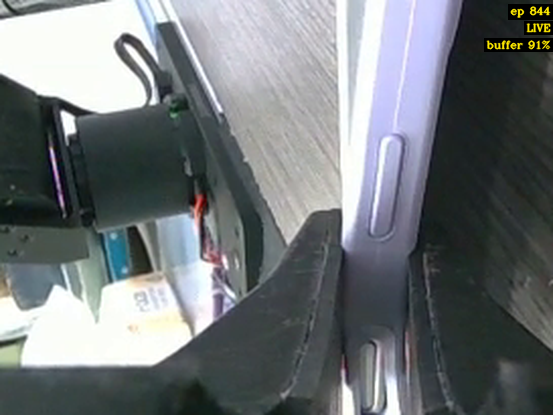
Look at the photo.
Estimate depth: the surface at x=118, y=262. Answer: 0.838 metres
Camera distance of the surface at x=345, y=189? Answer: 0.118 metres
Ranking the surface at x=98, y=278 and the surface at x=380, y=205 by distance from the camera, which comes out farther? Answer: The surface at x=98, y=278
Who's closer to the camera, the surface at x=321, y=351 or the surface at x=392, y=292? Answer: The surface at x=321, y=351
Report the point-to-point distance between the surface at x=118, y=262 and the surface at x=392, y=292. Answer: 0.736 metres
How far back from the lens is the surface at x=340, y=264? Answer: 0.119 metres
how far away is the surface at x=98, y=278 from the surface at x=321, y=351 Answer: 0.744 metres
